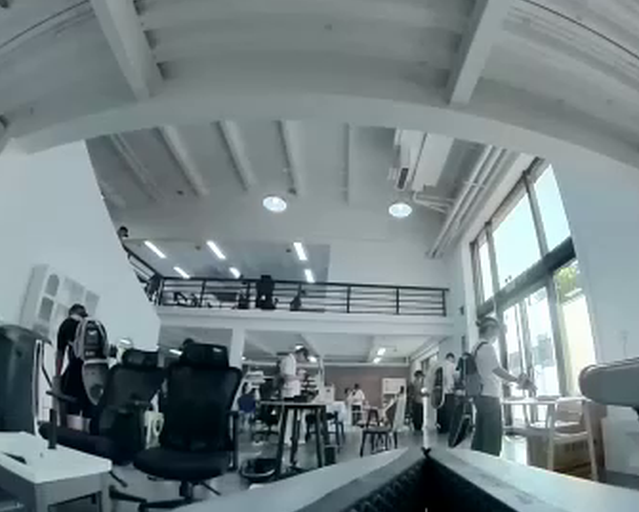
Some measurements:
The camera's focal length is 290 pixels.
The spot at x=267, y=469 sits 254 cm from the camera.
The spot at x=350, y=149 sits 659 cm from the camera.
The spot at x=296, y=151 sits 703 cm from the camera.
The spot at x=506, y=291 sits 457 cm from the camera.
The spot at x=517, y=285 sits 421 cm from the camera.
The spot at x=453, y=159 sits 573 cm from the camera.
